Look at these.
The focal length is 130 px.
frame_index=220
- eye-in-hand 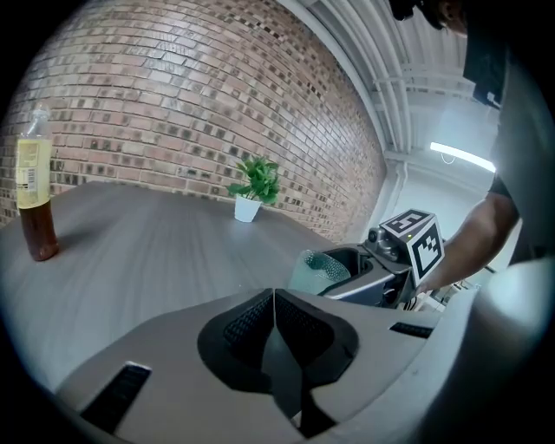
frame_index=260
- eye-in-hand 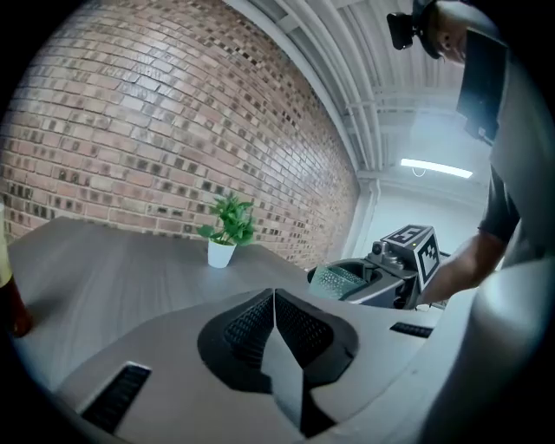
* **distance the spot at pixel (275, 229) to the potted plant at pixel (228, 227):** 0.663 meters
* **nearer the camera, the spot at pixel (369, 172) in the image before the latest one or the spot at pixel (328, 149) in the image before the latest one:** The spot at pixel (328, 149) in the image before the latest one
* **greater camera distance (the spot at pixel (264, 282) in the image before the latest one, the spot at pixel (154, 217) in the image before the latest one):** The spot at pixel (154, 217) in the image before the latest one
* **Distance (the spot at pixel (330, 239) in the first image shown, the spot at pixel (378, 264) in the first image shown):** 1.832 meters
